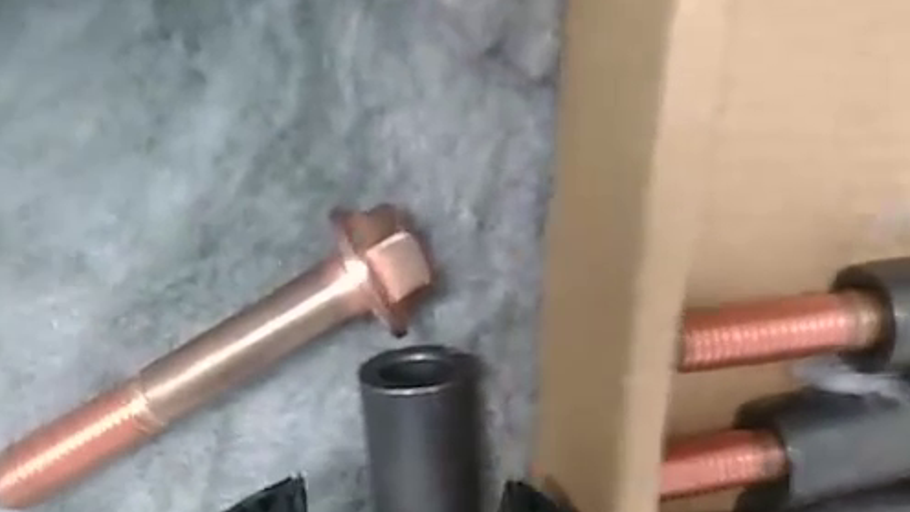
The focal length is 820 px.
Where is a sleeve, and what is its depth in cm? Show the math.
Location: (422, 467)
Opposite edges: (370, 465), (485, 457)
Span in the image = sqrt((485 - 370)^2 + (465 - 457)^2) = 115 px
Real span: about 1.8 cm
Depth = focal length * real span / span in the image = 820 * 1.8 / 115 = 12.8 cm
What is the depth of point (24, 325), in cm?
12.1
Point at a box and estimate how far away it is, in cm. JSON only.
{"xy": [606, 210], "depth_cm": 10.1}
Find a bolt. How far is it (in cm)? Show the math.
Location: (211, 366)
Opposite edges: (61, 490), (419, 237)
Span in the image = sqrt((419 - 61)^2 + (490 - 237)^2) = 438 px
Real span: about 6.7 cm
Depth = focal length * real span / span in the image = 820 * 6.7 / 438 = 12.5 cm
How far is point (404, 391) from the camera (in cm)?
12.1
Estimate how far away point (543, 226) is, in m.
0.129
